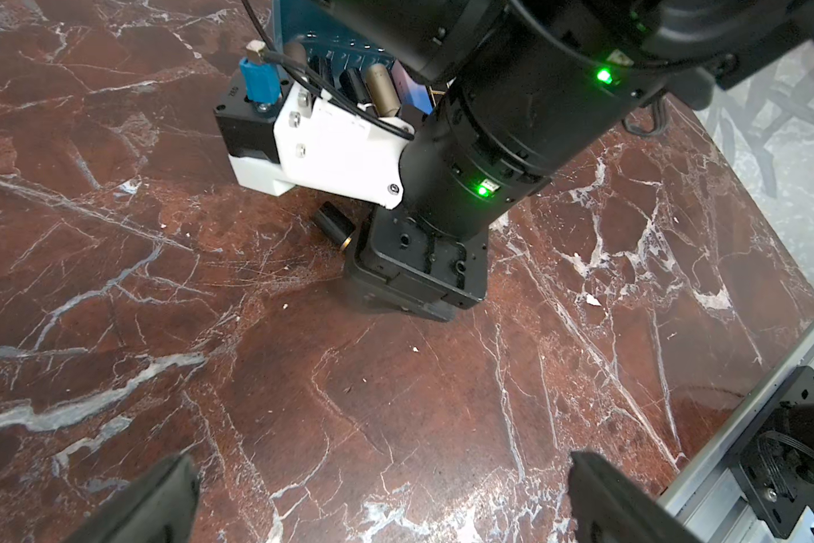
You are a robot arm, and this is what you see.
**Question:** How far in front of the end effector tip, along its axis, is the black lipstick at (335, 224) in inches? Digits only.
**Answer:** 7.6

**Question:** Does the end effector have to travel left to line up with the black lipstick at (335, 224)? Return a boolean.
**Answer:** true

